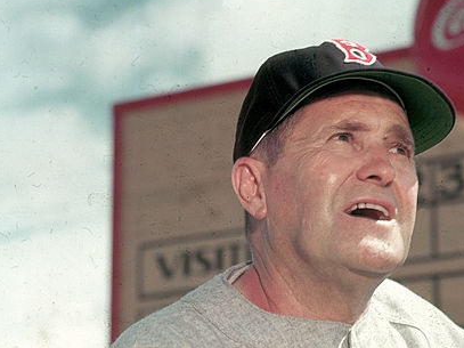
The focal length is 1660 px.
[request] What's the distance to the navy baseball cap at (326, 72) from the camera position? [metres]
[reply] ~1.79 m
